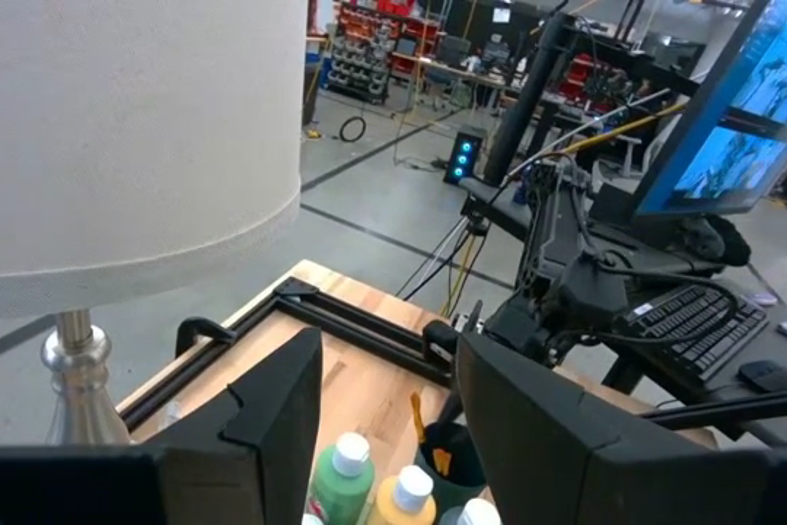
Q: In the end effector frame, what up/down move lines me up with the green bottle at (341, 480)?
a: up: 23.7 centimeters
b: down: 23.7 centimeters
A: b: down: 23.7 centimeters
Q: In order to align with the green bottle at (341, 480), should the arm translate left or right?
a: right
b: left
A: b: left
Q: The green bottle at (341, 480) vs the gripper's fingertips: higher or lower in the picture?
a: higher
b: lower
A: b: lower
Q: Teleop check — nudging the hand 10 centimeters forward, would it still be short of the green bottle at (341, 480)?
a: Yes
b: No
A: a: Yes
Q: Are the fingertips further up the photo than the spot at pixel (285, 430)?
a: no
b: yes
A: b: yes
